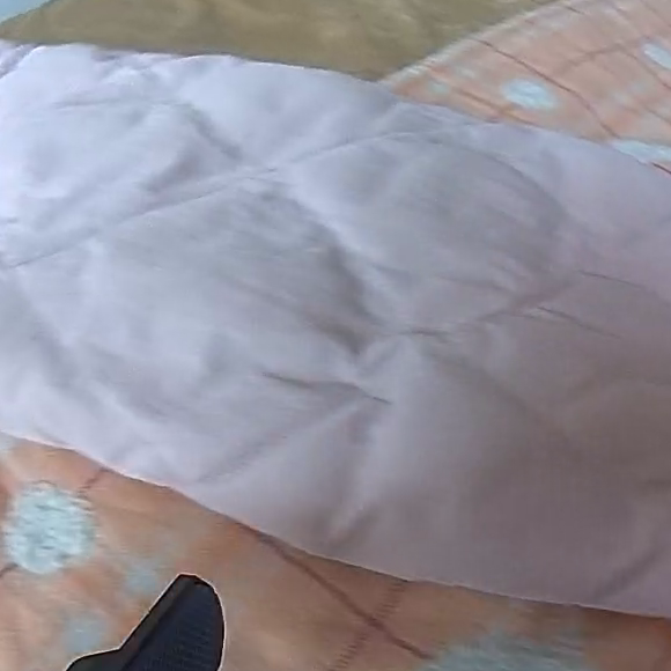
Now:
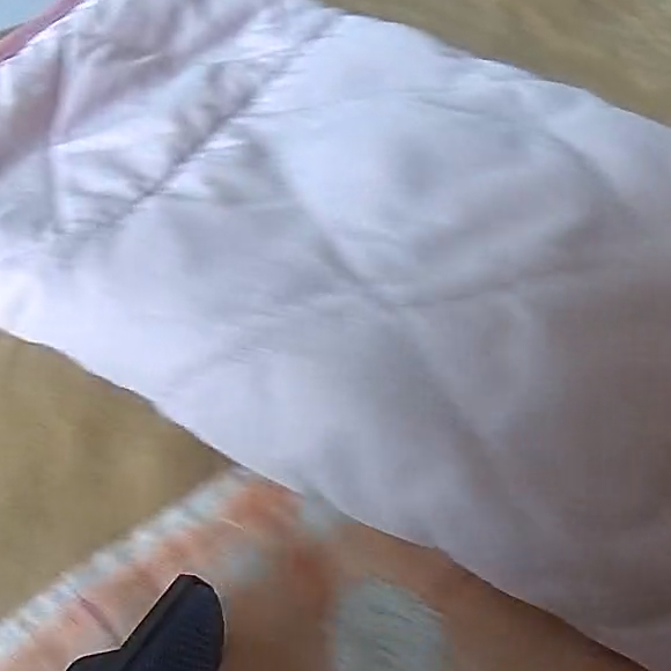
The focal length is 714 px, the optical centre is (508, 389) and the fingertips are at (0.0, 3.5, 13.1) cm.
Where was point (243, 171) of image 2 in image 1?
out of view
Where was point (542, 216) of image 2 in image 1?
[138, 170]
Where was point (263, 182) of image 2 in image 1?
out of view
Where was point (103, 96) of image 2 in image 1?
out of view
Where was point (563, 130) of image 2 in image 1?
[189, 94]
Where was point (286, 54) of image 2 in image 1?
out of view
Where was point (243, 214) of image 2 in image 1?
out of view
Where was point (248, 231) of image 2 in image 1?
out of view
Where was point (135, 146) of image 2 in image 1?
out of view
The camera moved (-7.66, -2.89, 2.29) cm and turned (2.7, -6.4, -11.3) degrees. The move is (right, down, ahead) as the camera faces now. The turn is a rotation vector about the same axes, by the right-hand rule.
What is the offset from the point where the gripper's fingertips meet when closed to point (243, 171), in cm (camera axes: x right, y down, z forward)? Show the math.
Match in image 1: out of view, so can't triangulate
Depth by eye ≈ 14.9 cm
Right of the camera ≈ -6.0 cm
Down from the camera ≈ -5.0 cm
Offset = (right, down, depth) − fingertips = (-6.0, -5.0, 14.9) − (0.0, 3.5, 13.1) = (-6.0, -8.5, 1.8) cm
Would closing now pinch that exact spot? no
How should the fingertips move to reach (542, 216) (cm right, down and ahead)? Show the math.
Match in image 1: (138, 170)
Lens distortion: too large to triangulate
Depth by eye ≈ 16.1 cm
Right of the camera = (x − centre x) × depth / focal length = (542 − 508) × 16.1 / 714 = 0.8 cm
Down from the camera = (y − centre y) × depth / focal length = (216 − 389) × 16.1 / 714 = -3.9 cm
Offset = (right, down, depth) − fingertips = (0.8, -3.9, 16.1) − (0.0, 3.5, 13.1) = (0.8, -7.4, 3.0) cm
Would closing now pinch that exact spot? no
